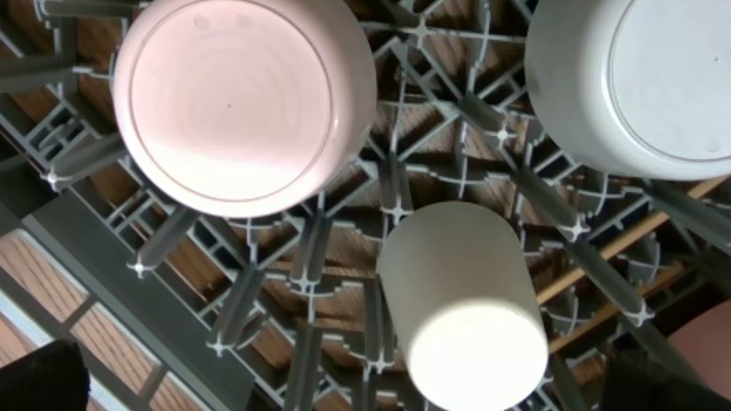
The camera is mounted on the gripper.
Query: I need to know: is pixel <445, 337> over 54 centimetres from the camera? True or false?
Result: false
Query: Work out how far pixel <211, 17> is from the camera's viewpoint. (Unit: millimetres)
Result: about 195 millimetres
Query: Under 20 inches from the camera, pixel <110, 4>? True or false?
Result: true
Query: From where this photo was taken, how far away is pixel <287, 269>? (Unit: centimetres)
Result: about 32.0 centimetres
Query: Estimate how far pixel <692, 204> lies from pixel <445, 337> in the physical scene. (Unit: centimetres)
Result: about 14.8 centimetres
